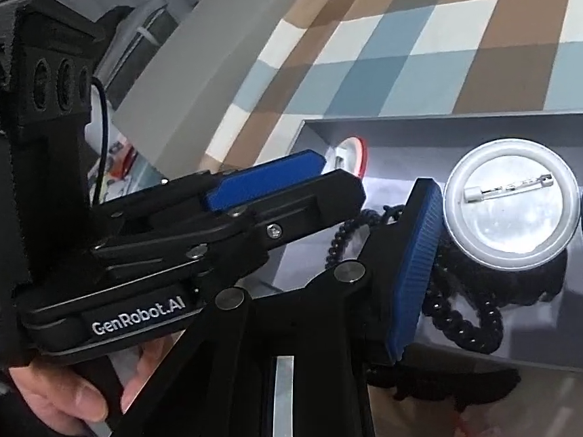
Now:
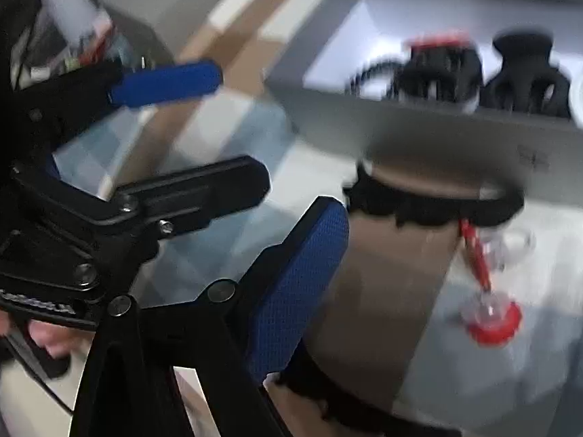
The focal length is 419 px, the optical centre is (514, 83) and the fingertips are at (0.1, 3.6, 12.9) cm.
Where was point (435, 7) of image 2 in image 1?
[397, 150]
